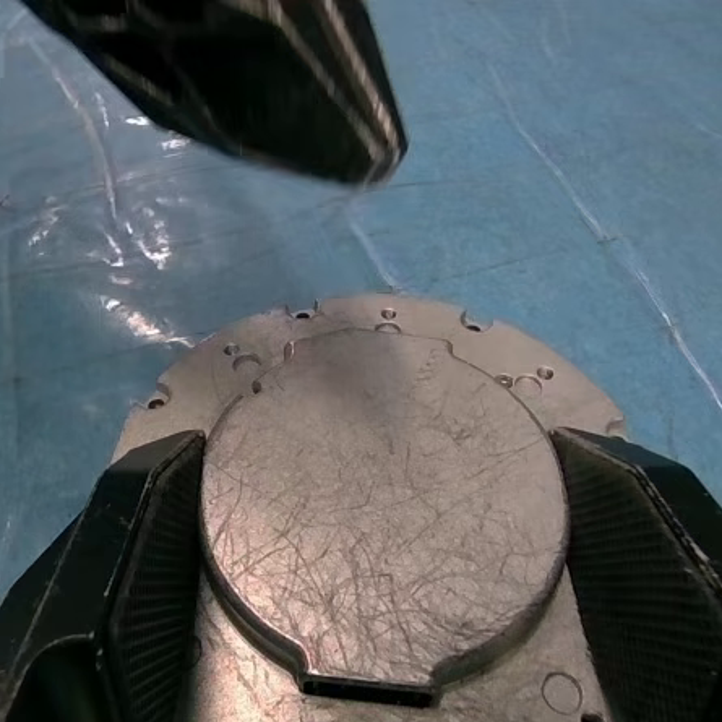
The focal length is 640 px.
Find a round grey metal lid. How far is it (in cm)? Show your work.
Position in the image: (385, 523)
Endpoints: (250, 388), (515, 641)
Span in the image = sqrt((515 - 250)^2 + (641 - 388)^2) = 366 px
Actual span: about 5.5 cm
Distance = focal length * actual span / span in the image = 640 * 5.5 / 366 = 9.6 cm
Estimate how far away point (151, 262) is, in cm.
18.6
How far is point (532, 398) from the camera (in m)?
0.109
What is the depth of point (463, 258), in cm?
18.6
